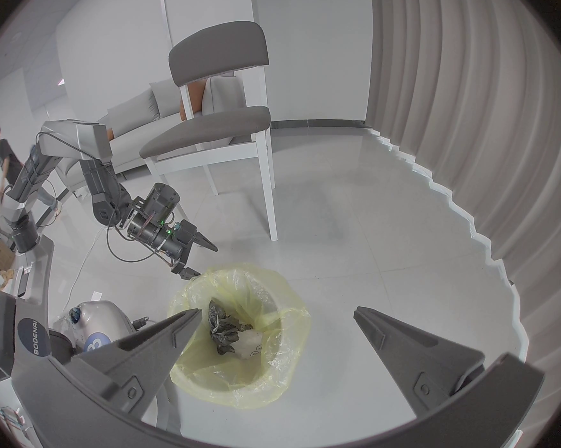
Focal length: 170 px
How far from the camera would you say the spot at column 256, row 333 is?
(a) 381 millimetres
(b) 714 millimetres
(a)

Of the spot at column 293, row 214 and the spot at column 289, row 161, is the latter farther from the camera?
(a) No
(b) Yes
(b)

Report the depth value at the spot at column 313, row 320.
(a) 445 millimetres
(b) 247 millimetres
(a)

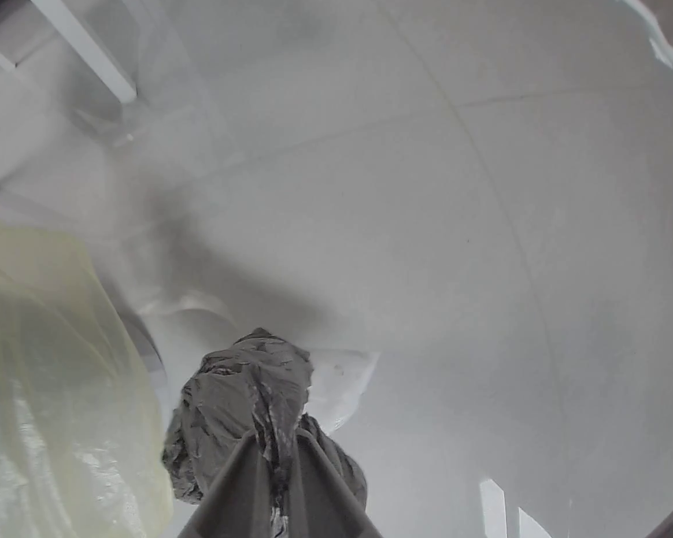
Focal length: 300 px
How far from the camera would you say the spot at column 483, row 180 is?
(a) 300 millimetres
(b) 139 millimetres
(a)

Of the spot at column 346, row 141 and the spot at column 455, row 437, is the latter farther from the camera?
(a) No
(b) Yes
(a)

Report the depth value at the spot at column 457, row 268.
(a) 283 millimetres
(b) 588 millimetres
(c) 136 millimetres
(a)

